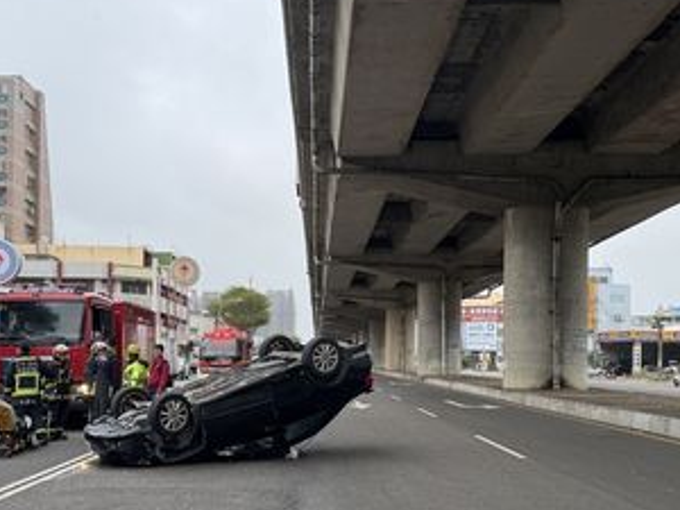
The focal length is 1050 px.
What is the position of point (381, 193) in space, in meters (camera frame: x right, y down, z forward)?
(1.49, -2.17, 37.97)

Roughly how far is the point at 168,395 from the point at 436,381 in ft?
140

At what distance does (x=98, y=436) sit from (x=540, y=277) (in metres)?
22.9

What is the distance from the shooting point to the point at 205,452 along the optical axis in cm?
1395

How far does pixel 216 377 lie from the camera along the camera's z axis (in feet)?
47.9

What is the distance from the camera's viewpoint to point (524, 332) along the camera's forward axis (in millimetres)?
34027

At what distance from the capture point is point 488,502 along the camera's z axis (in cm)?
1039

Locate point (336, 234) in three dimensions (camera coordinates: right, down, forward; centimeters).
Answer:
(-17, -94, 4993)

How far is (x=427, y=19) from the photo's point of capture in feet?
60.7

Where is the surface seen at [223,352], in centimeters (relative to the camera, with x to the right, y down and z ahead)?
(-448, 374, 4004)

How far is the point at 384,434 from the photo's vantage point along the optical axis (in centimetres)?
1905

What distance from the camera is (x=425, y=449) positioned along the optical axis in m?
15.9

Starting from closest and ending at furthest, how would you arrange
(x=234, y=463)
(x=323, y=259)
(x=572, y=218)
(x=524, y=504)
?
(x=524, y=504) < (x=234, y=463) < (x=572, y=218) < (x=323, y=259)

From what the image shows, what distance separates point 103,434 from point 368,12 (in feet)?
28.8

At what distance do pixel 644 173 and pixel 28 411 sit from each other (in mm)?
21289

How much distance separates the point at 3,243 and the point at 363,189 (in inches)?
519

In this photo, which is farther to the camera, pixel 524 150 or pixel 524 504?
pixel 524 150

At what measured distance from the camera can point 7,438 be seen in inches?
597

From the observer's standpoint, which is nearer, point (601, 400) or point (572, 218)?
point (601, 400)

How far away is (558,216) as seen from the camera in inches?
1319

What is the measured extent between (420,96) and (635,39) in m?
5.77

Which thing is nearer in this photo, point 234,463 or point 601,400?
point 234,463

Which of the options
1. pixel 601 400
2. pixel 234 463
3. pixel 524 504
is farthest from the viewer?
pixel 601 400
